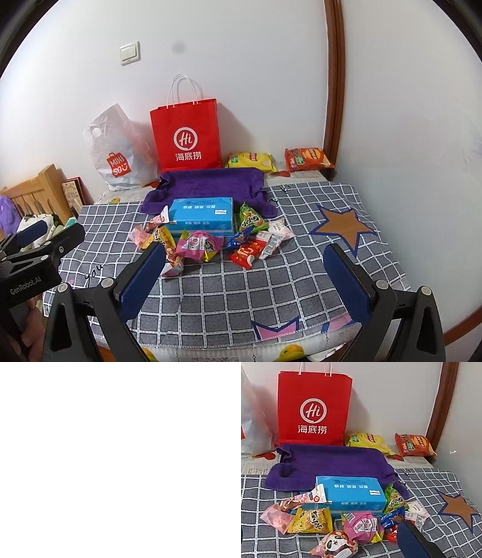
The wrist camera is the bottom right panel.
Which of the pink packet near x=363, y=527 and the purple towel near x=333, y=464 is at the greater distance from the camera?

the purple towel

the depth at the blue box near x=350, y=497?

about 0.393 meters

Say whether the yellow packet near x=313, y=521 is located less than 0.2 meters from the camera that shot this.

no

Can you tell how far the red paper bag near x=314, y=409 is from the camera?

about 0.562 meters

